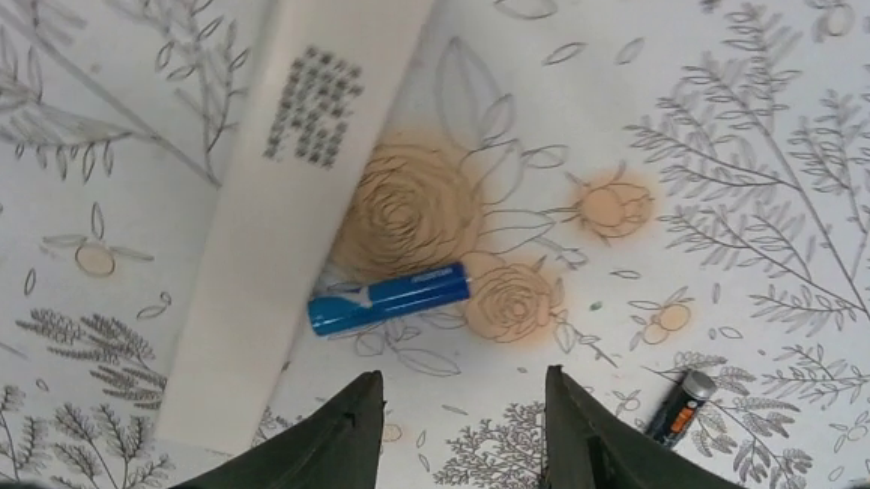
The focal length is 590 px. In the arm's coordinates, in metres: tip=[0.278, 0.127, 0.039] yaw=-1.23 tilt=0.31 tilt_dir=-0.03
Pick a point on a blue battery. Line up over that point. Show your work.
Blue battery: at (356, 307)
Going straight down, the gripper lands at: (454, 323)
Error right in the image: about -0.026 m
Error up in the image: about 0.013 m
Image right, in the arm's axes = (cos(yaw), sin(yaw)) = (cos(-1.23), sin(-1.23)) = (0.334, -0.942)
Image up, in the arm's axes = (-sin(yaw), cos(yaw)) = (0.942, 0.334)
Move = error right * image right + error up * image up = -0.026 * (0.334, -0.942) + 0.013 * (0.942, 0.334) = (0.004, 0.029) m
Goal = tip + move = (0.278, 0.127) + (0.004, 0.029) = (0.282, 0.156) m
Distance to move = sqrt(0.004^2 + 0.029^2) = 0.029 m
Lined up already (within 0.02 m)? 0.029 >= 0.02, so no
